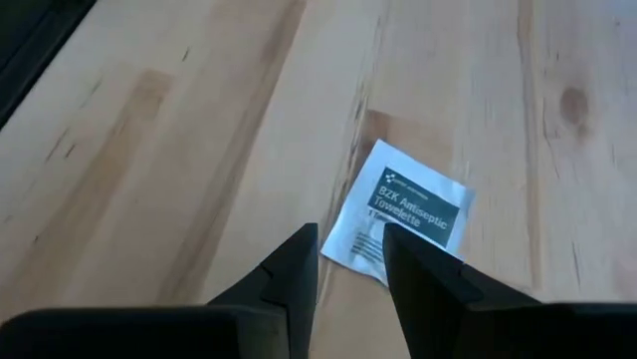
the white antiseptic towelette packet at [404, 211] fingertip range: 3.4 cm
